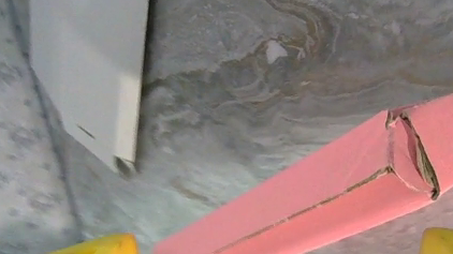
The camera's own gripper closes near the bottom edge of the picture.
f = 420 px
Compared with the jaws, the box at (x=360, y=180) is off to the right.
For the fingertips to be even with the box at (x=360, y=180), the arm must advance 3.5 centimeters.
